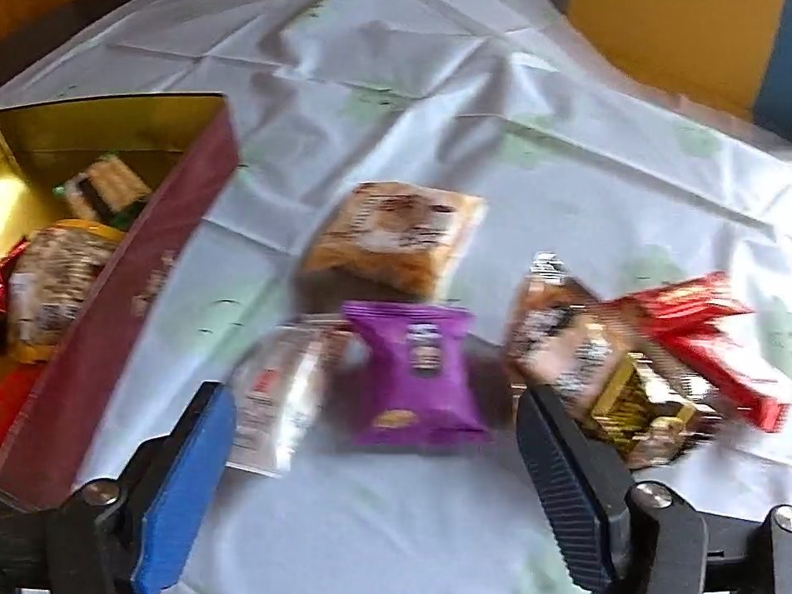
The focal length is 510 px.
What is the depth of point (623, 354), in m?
0.19
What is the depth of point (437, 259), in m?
0.24
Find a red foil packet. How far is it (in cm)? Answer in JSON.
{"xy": [750, 385], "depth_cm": 19.1}
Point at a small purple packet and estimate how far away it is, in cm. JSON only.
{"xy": [417, 388], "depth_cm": 19.9}
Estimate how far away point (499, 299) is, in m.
0.26
